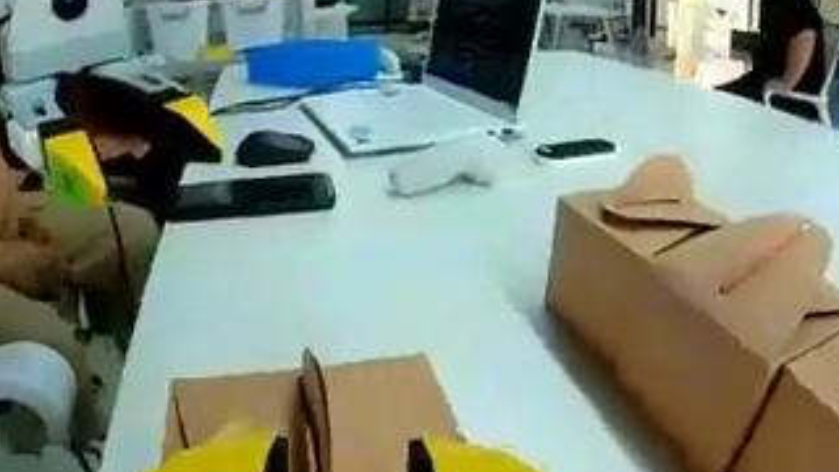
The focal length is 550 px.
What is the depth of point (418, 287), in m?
0.398
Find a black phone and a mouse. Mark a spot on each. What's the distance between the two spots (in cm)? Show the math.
Black phone: at (253, 192), depth ≈ 57.0 cm
Mouse: at (279, 148), depth ≈ 68.2 cm
Offset in the image plane ≈ 5.5 cm
Depth offset = 68.2 - 57.0 = 11.2 cm
Straight-line distance = √(offset in the image plane² + depth offset²) = √(5.5² + 11.2²) = 12.5 cm
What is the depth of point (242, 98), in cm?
109.8
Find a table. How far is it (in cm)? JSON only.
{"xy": [363, 281], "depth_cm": 41.1}
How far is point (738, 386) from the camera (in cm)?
18.1
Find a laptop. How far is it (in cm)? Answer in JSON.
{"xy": [457, 53], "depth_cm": 91.3}
